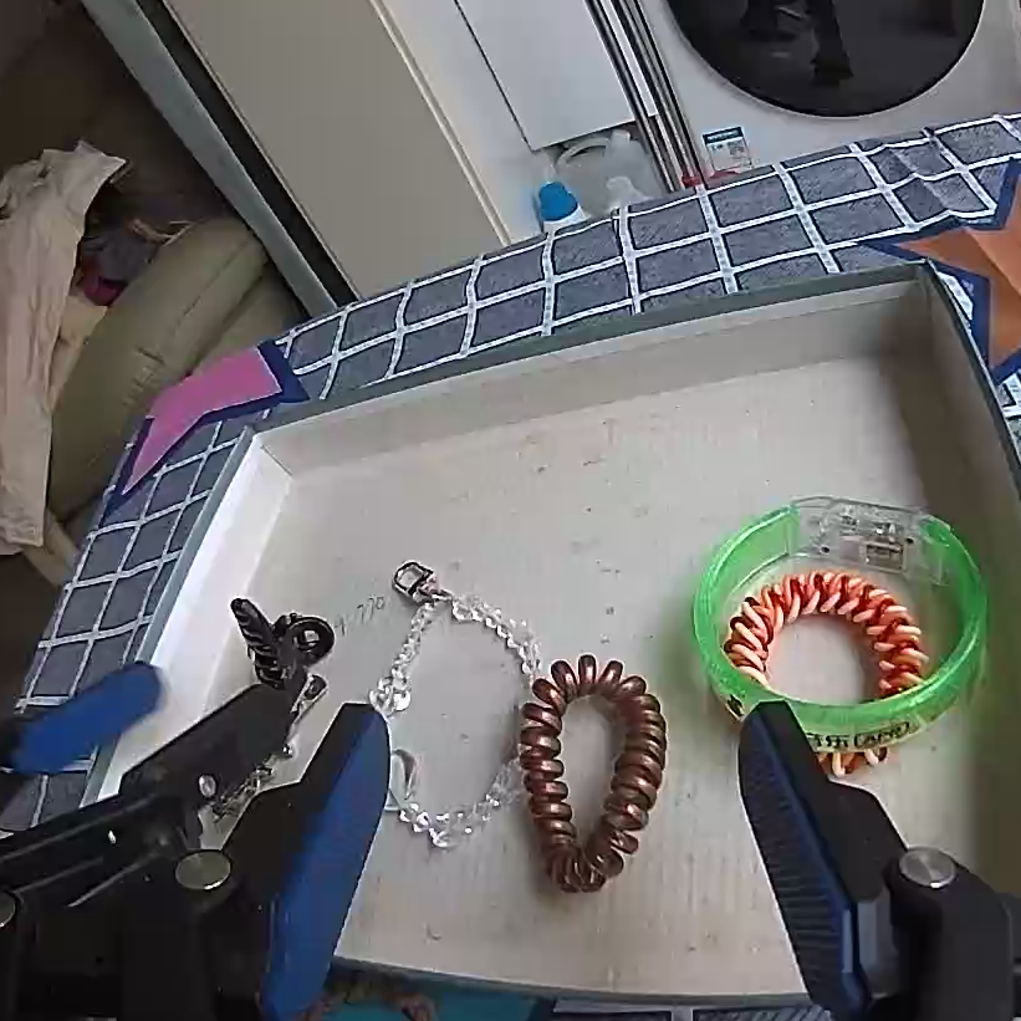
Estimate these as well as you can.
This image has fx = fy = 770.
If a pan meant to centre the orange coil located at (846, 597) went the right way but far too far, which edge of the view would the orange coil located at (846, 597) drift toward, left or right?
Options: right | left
left

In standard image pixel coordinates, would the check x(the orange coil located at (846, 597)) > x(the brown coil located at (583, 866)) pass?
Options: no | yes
yes

